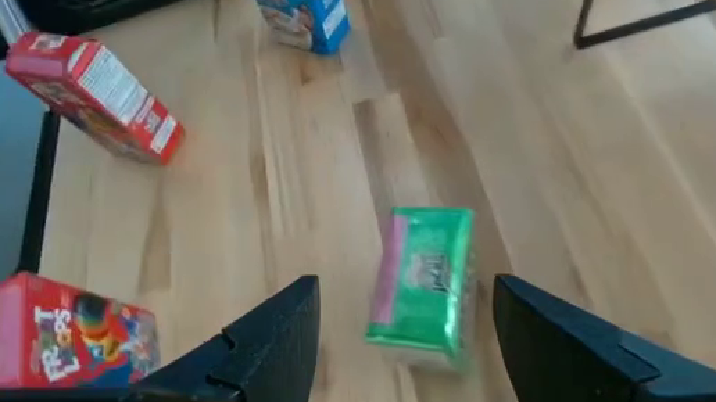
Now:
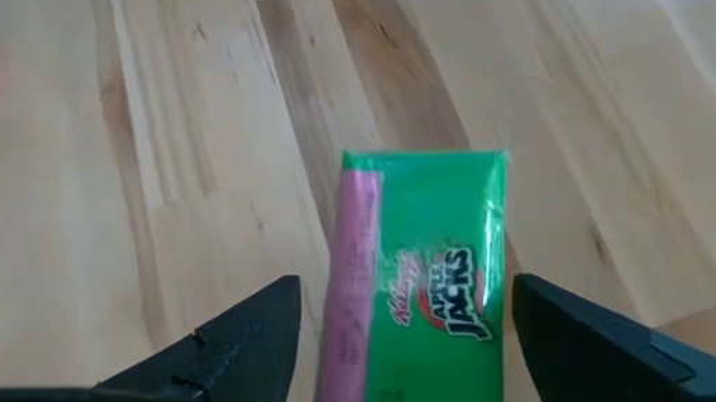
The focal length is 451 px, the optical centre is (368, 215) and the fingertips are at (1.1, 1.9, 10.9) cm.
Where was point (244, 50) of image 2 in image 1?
[342, 137]
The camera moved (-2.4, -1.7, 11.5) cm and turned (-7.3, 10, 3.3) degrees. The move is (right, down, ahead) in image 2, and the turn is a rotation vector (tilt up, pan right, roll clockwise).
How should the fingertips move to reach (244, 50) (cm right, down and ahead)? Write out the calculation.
In image 1: (342, 137)
Lens distortion: small, but the shift is too small to rely on once the turn is undone
Depth by eye ≈ 26.7 cm
Right of the camera = (x - centre x) · depth / focal length = (244 - 368) · 26.7 / 451 = -7.3 cm
Down from the camera = (y - centre y) · depth / focal length = (50 - 215) · 26.7 / 451 = -9.8 cm
Offset = (right, down, depth) - fingertips = (-7.3, -9.8, 26.7) - (1.1, 1.9, 10.9) = (-8.4, -11.7, 15.8) cm
Would the fingertips close on that exact spot? no
